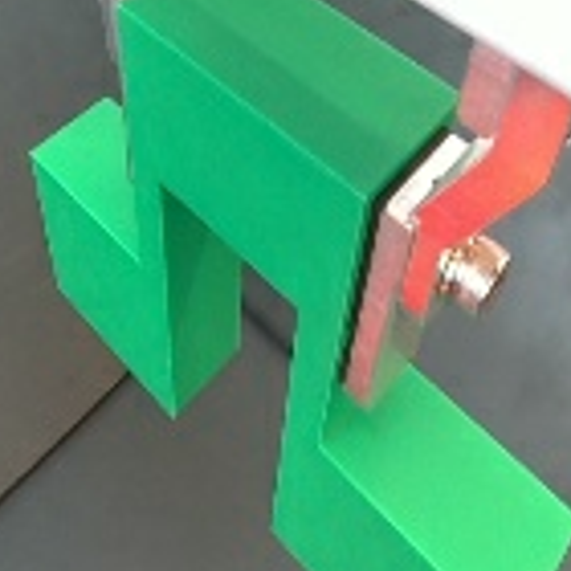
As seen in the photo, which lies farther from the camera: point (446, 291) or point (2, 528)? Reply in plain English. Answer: Comparing point (446, 291) with point (2, 528), the object at greater depth is point (2, 528).
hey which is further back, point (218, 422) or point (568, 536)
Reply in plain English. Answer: Between point (568, 536) and point (218, 422), the one that lies farther from the camera is point (218, 422).
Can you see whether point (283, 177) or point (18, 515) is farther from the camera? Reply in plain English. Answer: Between point (283, 177) and point (18, 515), the greater distance from the camera belongs to point (18, 515).
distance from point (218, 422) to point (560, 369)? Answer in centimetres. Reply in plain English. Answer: Point (218, 422) and point (560, 369) sit about 22.1 cm from each other.
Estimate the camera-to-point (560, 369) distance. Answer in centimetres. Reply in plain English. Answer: Point (560, 369) has a depth from the camera of 40.2 cm.
